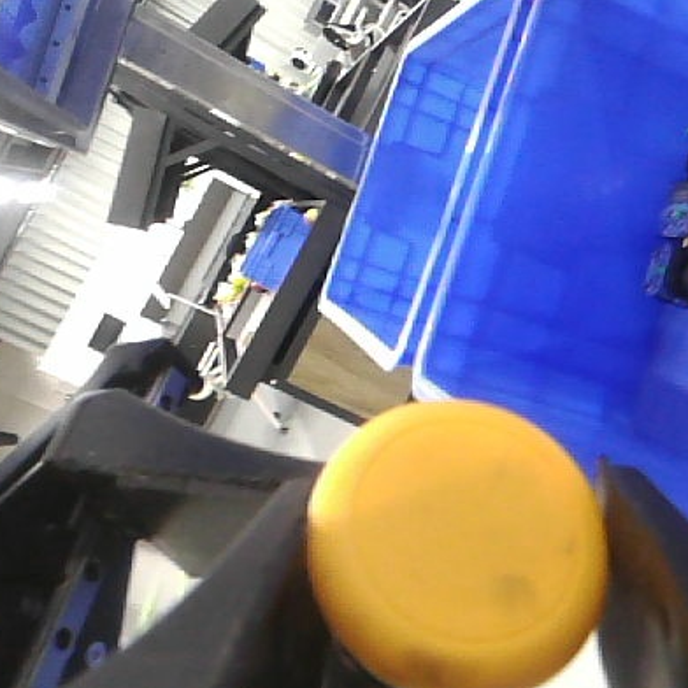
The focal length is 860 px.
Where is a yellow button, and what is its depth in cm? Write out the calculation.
Pixel: (457, 539)
Opposite edges: (309, 553), (606, 553)
Size in the image = 606 - 309 = 297 px
True size ≈ 3.5 cm
Depth = focal length × true size / size in the image = 860 × 3.5 / 297 = 10.1 cm
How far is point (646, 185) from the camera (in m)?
0.591
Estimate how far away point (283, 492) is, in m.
0.108
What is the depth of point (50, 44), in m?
0.861
